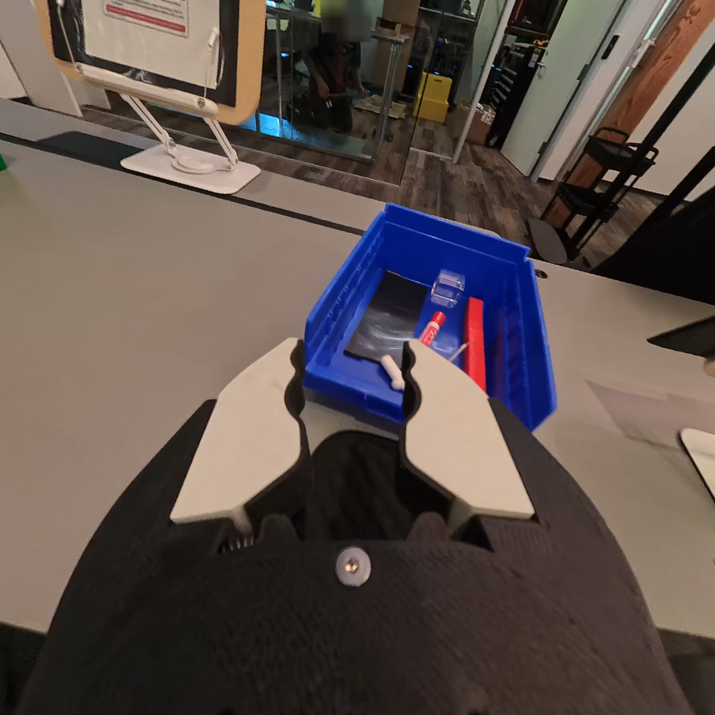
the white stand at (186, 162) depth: 60 centimeters
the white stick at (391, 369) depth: 35 centimeters
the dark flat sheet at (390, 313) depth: 43 centimeters
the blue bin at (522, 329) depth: 33 centimeters
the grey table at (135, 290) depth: 38 centimeters
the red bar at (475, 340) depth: 39 centimeters
